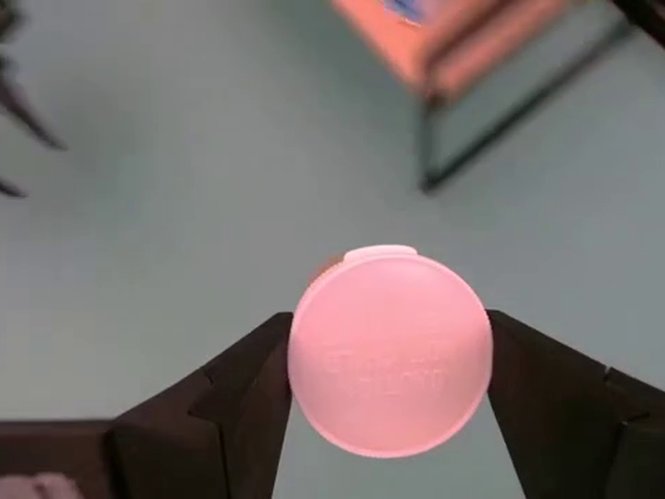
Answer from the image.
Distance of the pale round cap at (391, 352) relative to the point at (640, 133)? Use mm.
337
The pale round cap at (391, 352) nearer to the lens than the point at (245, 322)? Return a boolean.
True
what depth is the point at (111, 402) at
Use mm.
362
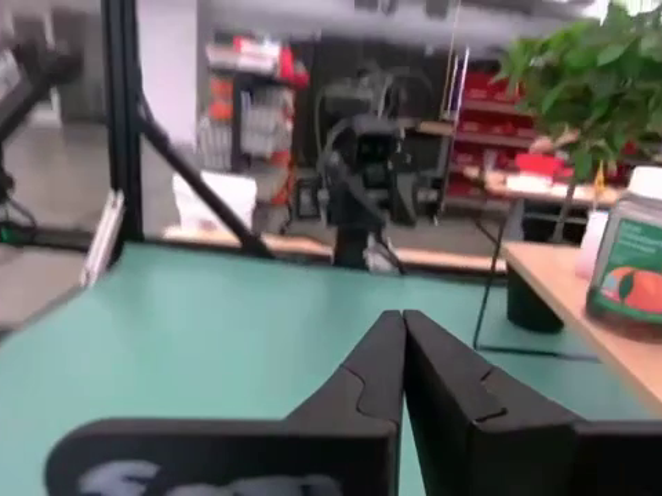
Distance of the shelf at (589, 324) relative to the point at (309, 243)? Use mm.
584
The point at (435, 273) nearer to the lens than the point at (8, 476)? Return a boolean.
False
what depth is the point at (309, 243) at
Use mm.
850
